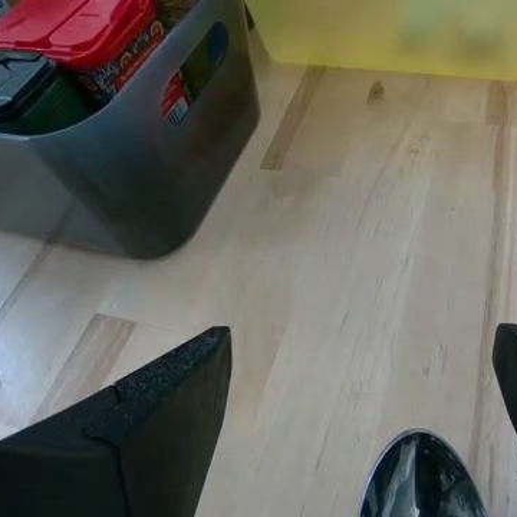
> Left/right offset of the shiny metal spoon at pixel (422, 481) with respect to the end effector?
right by 1.8 centimeters
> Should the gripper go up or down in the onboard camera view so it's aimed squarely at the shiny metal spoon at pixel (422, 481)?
down
